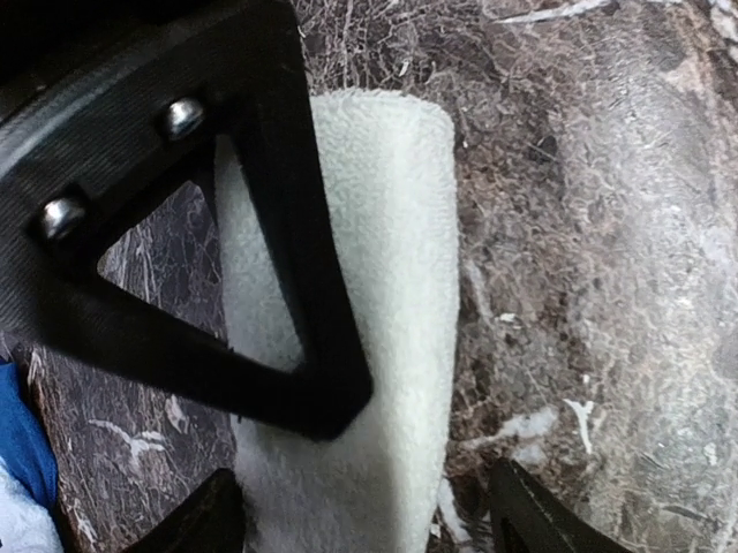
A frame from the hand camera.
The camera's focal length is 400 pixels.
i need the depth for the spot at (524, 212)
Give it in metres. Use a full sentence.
The z-distance from the camera to the spot at (524, 212) is 0.102 m.
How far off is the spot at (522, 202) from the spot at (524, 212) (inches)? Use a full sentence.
The estimated distance from the spot at (522, 202) to the spot at (524, 212) is 0.1 in.
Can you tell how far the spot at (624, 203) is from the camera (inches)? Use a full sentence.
Seen from the camera, the spot at (624, 203) lies at a depth of 3.6 in.
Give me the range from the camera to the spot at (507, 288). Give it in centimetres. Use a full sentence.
The depth of the spot at (507, 288) is 10.3 cm.
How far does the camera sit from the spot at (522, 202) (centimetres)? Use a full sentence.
The spot at (522, 202) sits 10.2 cm from the camera.
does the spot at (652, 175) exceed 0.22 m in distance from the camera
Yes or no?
No.
